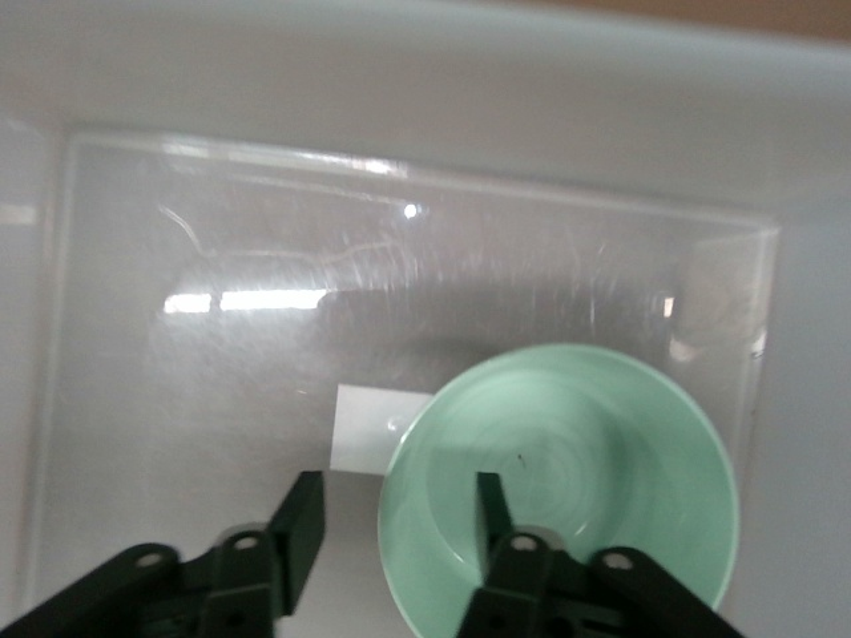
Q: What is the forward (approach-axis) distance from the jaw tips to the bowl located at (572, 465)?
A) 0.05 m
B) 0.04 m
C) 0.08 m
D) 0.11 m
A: A
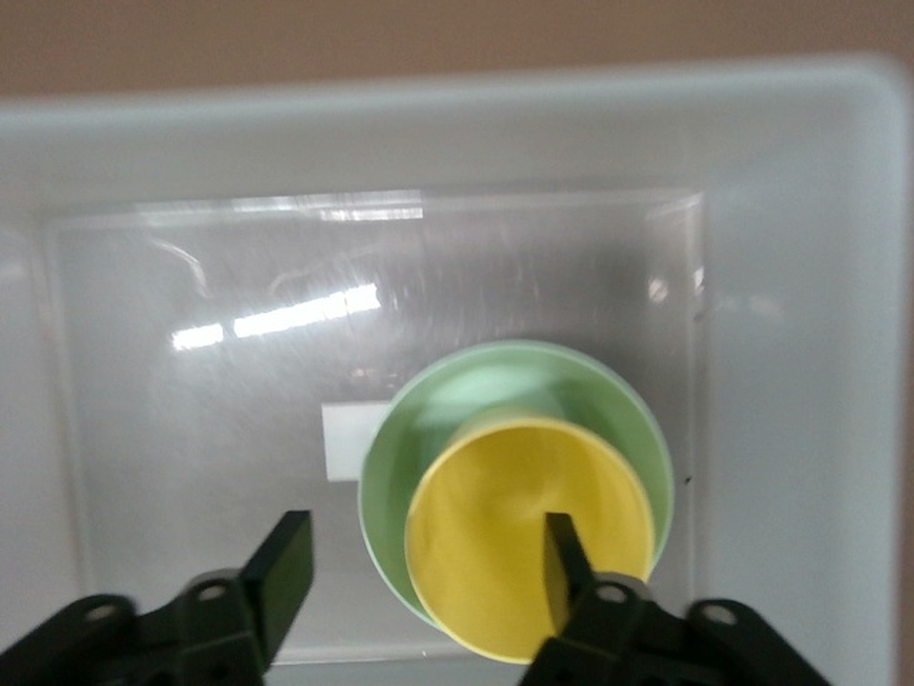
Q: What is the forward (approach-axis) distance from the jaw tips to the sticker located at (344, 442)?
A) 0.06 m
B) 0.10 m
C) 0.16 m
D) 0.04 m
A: B
